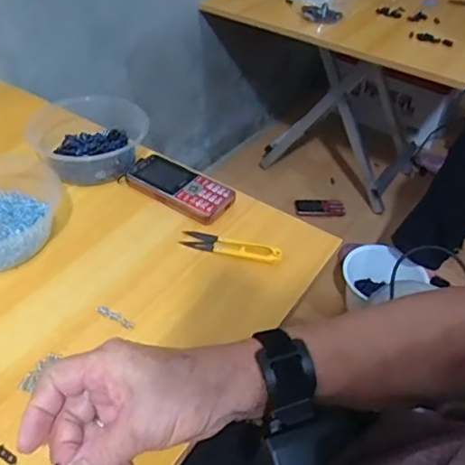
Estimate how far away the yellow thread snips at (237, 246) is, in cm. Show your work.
Edges: (184, 235), (281, 255)
Actual size across the line of sight: about 10.5 cm
Apparent size = sqrt((281 - 184)^2 + (255 - 235)^2) = 99 px
Focal length: about 520 px
Depth = focal length * actual size / apparent size = 520 * 10.5 / 99 = 55.2 cm
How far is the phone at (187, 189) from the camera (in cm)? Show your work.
Edges: (134, 164), (225, 211)
Actual size across the line of sight: about 12.1 cm
Apparent size = sqrt((225 - 134)^2 + (211 - 164)^2) = 102 px
Depth = focal length * actual size / apparent size = 520 * 12.1 / 102 = 61.7 cm
